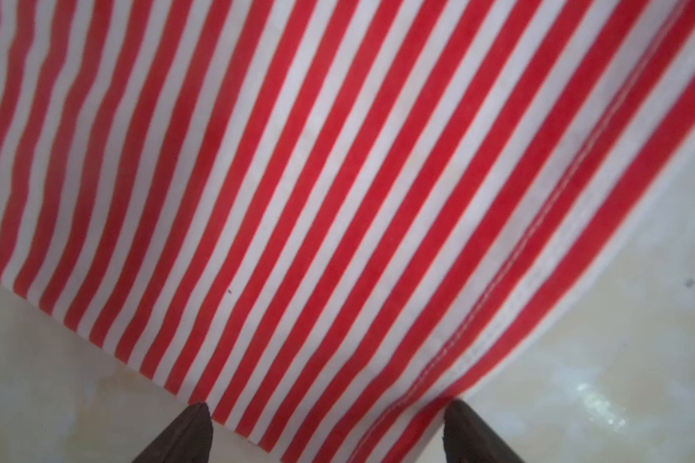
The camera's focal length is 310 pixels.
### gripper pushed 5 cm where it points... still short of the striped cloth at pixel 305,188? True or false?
False

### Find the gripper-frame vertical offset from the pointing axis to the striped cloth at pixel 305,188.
Up by 6.3 cm

